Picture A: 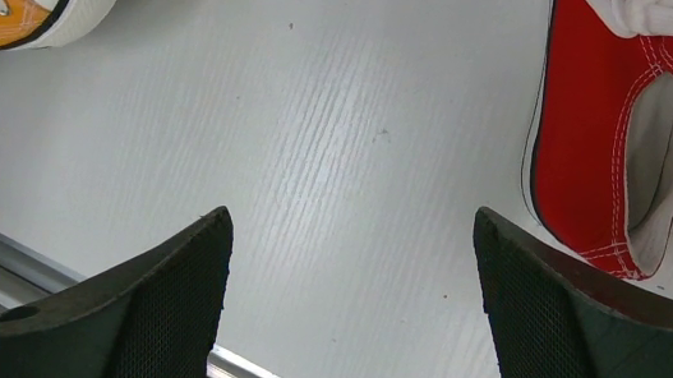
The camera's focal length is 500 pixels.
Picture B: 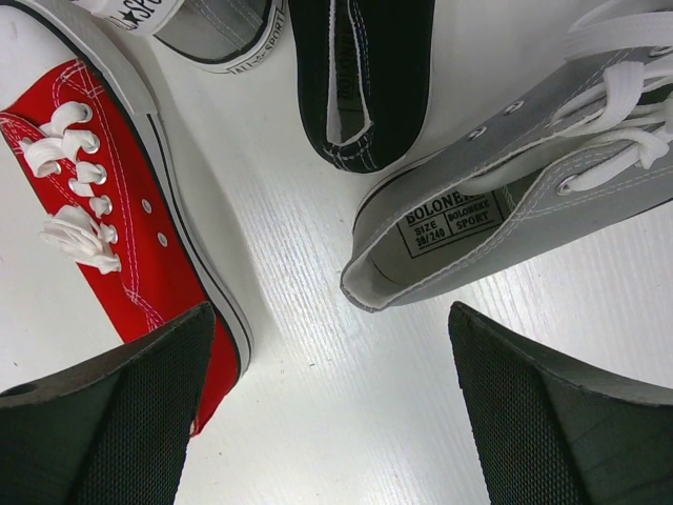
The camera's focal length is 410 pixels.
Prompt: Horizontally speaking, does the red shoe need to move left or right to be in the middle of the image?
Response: right

